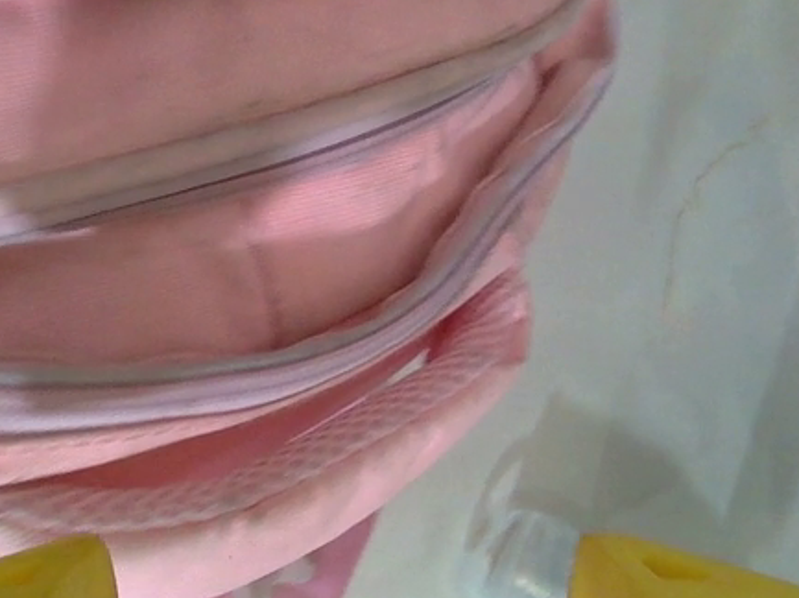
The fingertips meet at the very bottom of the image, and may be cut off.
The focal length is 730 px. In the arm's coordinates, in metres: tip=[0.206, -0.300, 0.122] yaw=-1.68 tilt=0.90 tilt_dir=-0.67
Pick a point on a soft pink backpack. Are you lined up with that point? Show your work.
Soft pink backpack: at (150, 170)
Going straight down, the gripper lands at: (211, 558)
Error right in the picture ≈ -0.022 m
Error up in the picture ≈ 0.060 m
Picture right, in the arm's axes = (cos(yaw), sin(yaw)) = (cos(-1.68), sin(-1.68)) = (-0.109, -0.994)
Picture up, in the arm's axes = (-sin(yaw), cos(yaw)) = (0.994, -0.109)
Move = error right × picture right + error up × picture up = -0.022 × (-0.109, -0.994) + 0.060 × (0.994, -0.109) = (0.062, 0.015) m
Goal = tip + move = (0.206, -0.300) + (0.062, 0.015) = (0.268, -0.285) m
Distance to move = √(0.062² + 0.015²) = 0.064 m
Lined up (within 0.02 m)? 0.064 ≥ 0.02, so no
